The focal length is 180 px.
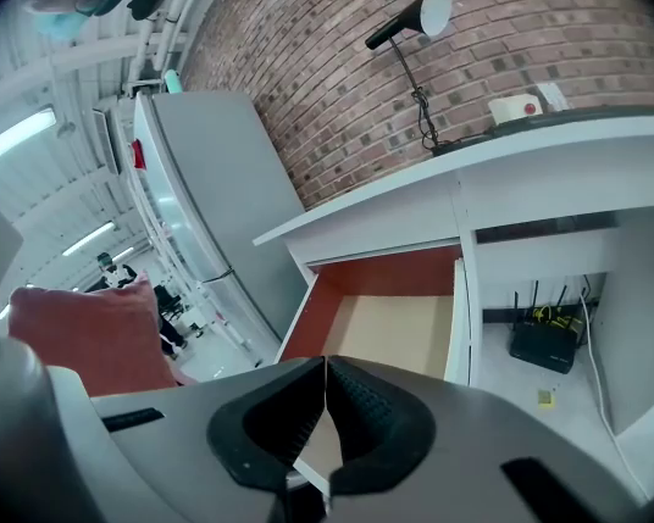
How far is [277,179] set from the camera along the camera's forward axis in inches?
31.87

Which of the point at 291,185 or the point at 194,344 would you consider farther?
the point at 194,344

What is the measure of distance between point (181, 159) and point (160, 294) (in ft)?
13.47

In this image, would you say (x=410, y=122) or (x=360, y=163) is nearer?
(x=410, y=122)

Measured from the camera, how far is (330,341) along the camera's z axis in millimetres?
380

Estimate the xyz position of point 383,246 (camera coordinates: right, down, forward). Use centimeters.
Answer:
(7.8, -2.0, 24.6)

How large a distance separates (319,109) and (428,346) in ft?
2.97

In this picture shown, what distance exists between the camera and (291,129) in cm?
78.2

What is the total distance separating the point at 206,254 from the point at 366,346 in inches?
22.25

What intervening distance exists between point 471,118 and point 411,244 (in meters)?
0.58

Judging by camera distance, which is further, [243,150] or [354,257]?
[243,150]

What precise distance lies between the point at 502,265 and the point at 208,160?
1.12 meters

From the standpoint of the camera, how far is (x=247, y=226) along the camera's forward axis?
679mm

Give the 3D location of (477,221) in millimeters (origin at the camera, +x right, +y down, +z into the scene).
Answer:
(156, -43, 158)

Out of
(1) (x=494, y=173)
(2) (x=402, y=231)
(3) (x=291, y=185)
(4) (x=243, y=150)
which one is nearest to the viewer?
(1) (x=494, y=173)

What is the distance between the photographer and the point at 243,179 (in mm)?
684

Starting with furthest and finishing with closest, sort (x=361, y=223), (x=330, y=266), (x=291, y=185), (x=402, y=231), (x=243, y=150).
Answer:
1. (x=291, y=185)
2. (x=243, y=150)
3. (x=330, y=266)
4. (x=361, y=223)
5. (x=402, y=231)

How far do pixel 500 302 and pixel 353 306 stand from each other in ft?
2.14

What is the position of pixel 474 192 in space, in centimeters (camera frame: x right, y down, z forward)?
(14.3, -6.9, 14.6)

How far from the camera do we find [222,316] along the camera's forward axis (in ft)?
3.20

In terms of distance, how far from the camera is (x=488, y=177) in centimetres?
13.0

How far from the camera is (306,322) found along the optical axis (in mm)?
357

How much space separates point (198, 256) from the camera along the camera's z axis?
634mm
